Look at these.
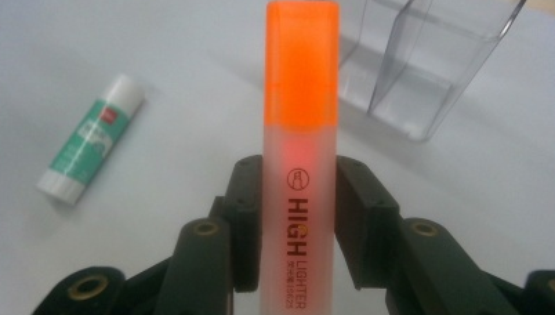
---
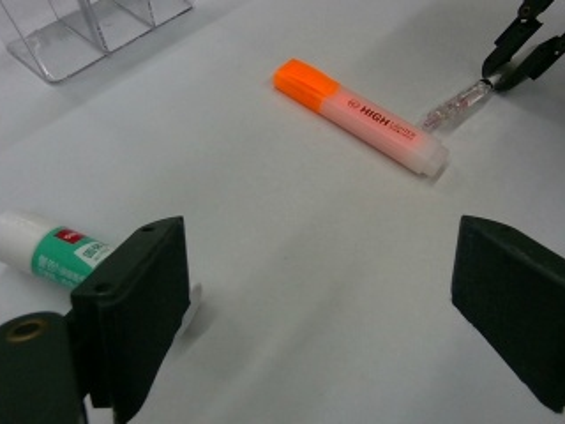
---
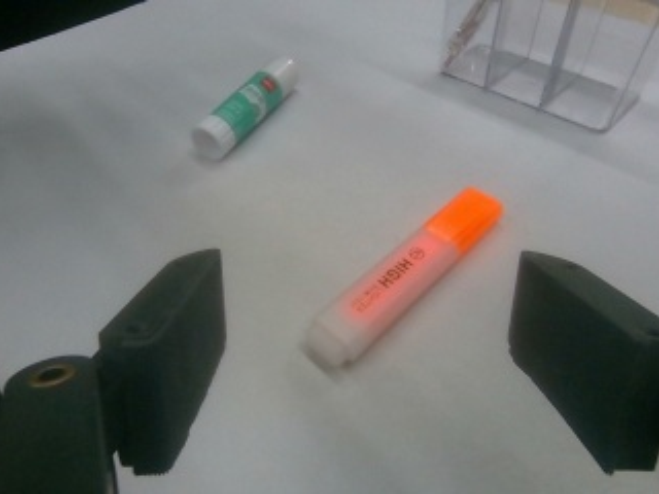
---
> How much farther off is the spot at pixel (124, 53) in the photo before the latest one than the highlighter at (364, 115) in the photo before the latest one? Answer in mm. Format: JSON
{"answer_mm": 37}
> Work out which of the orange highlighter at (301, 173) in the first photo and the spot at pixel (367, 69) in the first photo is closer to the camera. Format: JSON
{"answer": "orange highlighter at (301, 173) in the first photo"}
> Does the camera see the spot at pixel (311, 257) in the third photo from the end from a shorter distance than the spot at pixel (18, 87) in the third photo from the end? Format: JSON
{"answer": true}
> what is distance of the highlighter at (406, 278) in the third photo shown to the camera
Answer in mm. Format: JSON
{"answer_mm": 200}
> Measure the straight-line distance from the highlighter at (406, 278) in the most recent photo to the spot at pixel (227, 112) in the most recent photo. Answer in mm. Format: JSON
{"answer_mm": 165}
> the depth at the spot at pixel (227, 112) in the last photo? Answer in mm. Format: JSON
{"answer_mm": 285}
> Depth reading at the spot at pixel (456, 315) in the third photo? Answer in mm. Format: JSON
{"answer_mm": 203}
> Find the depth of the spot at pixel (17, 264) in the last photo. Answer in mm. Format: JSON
{"answer_mm": 243}
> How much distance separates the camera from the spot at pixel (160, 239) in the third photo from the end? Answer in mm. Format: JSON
{"answer_mm": 185}
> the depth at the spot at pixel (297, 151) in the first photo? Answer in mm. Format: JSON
{"answer_mm": 79}
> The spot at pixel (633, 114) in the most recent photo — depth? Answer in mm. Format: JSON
{"answer_mm": 289}
